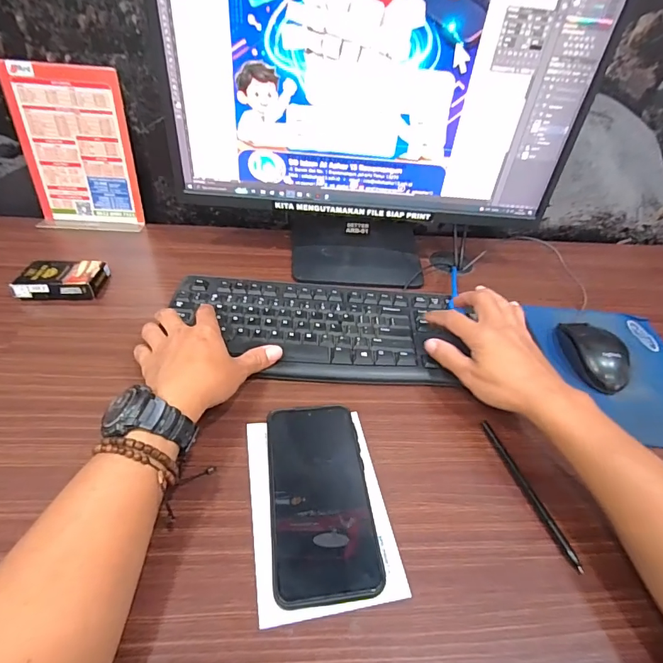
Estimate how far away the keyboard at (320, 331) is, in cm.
48.7
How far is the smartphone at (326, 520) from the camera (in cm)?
34.2
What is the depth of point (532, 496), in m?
0.359
